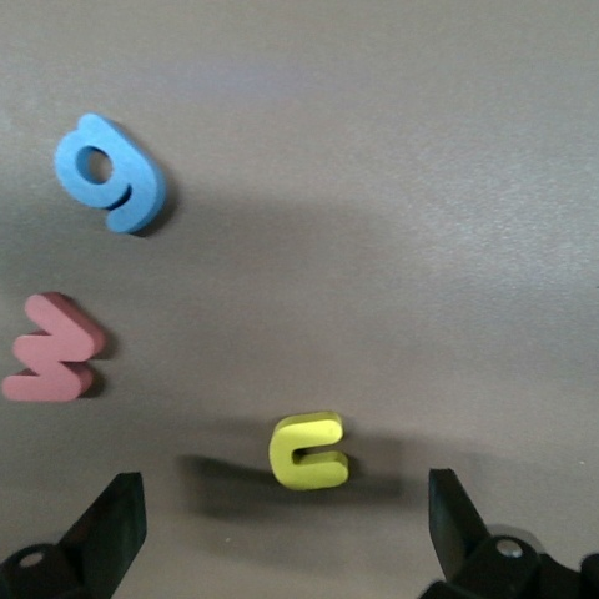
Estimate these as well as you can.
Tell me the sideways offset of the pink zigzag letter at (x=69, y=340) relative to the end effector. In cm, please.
Left 6.7 cm.
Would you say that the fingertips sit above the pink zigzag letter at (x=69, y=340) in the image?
No.
